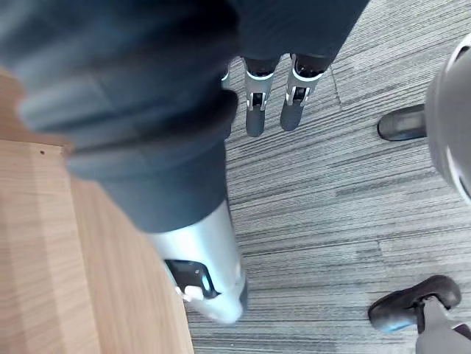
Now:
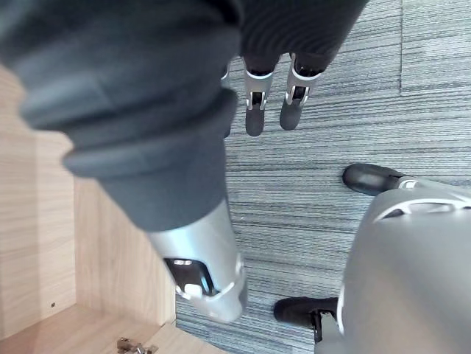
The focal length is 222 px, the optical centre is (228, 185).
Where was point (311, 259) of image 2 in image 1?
[306, 278]
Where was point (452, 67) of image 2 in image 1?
[382, 74]
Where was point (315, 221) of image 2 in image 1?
[300, 241]
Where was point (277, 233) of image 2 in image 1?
[268, 259]
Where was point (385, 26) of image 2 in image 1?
hidden
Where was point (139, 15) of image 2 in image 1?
on the gripper
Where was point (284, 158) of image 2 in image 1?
[257, 187]
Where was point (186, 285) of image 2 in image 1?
on the gripper
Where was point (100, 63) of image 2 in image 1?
on the gripper
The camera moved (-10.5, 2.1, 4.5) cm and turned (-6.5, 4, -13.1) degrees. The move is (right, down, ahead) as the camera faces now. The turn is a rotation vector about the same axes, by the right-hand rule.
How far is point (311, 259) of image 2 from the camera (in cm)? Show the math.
In image 1: (306, 278)
Lens distortion: small
Corrected for the turn = (306, 278) rotated by (6.5, -4, 13.1) degrees = (267, 261)
Shift in x = 267 - 311 = -44 px
Pixels from centre = 267 - 228 = 39 px
Depth = (focal length * move right - pixels from centre * move ahead) / shift = (222 * (-10.5) - 39 * 4.5) / (-44) = (-2331 - 175.5) / (-44) = -2506.5 / (-44) = 57.0 cm
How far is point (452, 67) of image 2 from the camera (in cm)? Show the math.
In image 1: (382, 74)
Lens distortion: too large to triangulate
Estimated depth ≈ 46.3 cm
